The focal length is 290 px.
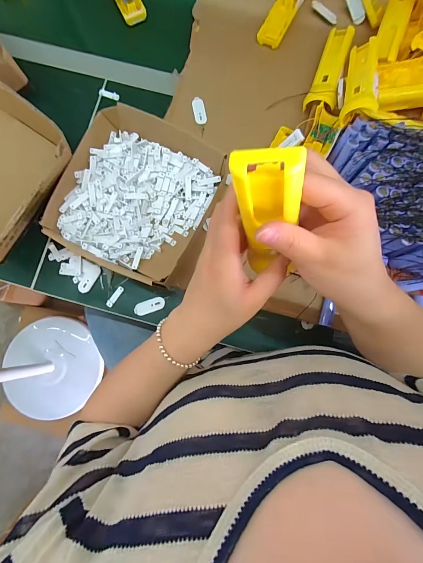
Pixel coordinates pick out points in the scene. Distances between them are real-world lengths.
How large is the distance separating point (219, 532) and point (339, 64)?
627mm

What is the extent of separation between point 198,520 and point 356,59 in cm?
61.9

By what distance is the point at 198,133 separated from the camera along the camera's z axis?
1.613 feet

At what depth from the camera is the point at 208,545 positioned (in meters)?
0.17

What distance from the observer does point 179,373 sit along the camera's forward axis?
12.72 inches

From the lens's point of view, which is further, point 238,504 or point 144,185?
point 144,185

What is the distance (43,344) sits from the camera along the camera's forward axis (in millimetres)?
1111

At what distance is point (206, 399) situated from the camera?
10.29 inches

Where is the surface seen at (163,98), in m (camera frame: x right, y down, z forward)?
(-0.086, -0.327, 0.513)

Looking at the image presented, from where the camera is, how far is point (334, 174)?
205 mm

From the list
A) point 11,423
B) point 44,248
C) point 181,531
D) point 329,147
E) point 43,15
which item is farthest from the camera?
point 11,423

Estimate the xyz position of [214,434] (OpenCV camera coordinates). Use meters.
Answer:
(0.002, 0.123, 0.230)

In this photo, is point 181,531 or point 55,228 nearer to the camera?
point 181,531

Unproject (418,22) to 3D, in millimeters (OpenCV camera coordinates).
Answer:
(334, -420, 464)

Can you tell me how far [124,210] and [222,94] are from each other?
0.28m

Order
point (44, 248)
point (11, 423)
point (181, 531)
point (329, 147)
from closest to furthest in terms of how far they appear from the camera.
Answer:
point (181, 531) < point (329, 147) < point (44, 248) < point (11, 423)

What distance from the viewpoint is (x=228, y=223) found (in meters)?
0.22

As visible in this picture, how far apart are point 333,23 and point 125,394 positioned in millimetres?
710

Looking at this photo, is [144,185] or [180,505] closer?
[180,505]

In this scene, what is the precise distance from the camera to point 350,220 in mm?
192

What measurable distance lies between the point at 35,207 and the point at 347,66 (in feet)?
1.77

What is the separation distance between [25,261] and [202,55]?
48.0 centimetres

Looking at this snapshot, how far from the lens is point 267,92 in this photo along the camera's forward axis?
517mm
